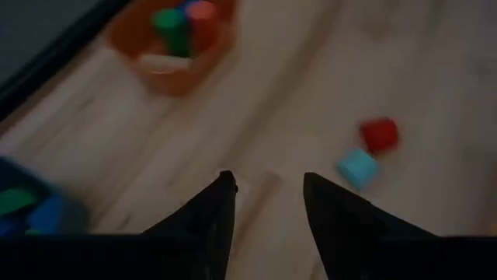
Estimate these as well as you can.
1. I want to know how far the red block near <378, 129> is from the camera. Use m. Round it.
About 0.28 m from the camera.
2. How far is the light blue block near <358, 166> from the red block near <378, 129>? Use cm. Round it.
Just about 5 cm.
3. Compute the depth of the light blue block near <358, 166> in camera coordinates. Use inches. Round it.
About 10 in from the camera.
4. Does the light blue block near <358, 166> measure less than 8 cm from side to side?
yes
